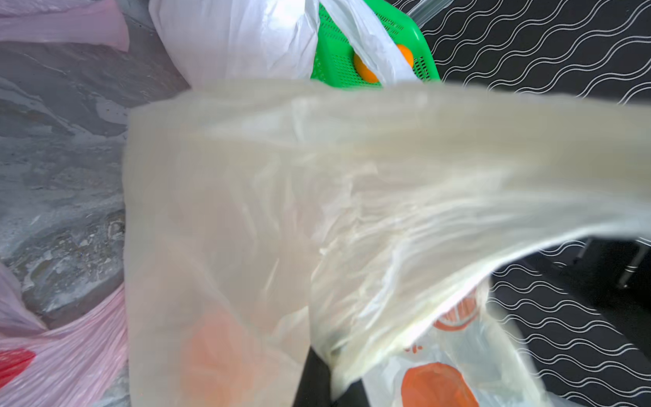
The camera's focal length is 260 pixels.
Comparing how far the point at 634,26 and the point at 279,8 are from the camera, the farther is the point at 634,26.
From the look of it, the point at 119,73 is 25 centimetres from the camera.
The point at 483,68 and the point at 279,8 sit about 63 centimetres from each other.
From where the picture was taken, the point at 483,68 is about 62 centimetres away.
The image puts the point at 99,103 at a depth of 24 centimetres.
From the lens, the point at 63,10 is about 24 centimetres away.
